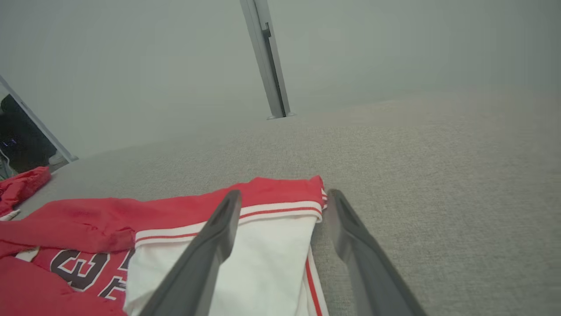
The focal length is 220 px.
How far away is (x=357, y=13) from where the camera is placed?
0.541m

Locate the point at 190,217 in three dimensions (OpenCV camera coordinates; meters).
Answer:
(-0.084, 0.040, 0.201)

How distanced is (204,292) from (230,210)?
0.034 m

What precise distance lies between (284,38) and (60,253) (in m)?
0.648

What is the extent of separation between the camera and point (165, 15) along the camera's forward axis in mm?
594

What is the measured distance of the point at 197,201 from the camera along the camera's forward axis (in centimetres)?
22.5

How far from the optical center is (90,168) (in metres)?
0.439

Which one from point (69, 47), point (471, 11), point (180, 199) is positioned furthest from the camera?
point (69, 47)

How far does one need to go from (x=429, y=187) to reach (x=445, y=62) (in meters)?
0.593

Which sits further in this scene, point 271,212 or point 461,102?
point 461,102

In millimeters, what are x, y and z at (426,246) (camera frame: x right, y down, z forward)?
(108, 53, 158)

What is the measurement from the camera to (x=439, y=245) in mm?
157

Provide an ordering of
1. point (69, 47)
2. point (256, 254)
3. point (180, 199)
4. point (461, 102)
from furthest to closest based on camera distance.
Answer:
point (69, 47) > point (461, 102) > point (180, 199) > point (256, 254)

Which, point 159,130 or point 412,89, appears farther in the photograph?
point 159,130

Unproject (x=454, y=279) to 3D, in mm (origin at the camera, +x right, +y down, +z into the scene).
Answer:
(115, 69, 139)

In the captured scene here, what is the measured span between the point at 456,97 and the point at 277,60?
1.562 ft

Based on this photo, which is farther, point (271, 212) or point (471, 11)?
point (471, 11)

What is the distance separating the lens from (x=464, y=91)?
33.5cm

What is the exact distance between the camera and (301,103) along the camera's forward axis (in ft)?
2.332

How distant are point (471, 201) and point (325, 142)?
16.6 centimetres

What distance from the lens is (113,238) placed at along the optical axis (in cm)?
21.0

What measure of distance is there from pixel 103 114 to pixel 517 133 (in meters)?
1.135

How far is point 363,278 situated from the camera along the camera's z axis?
0.066 meters
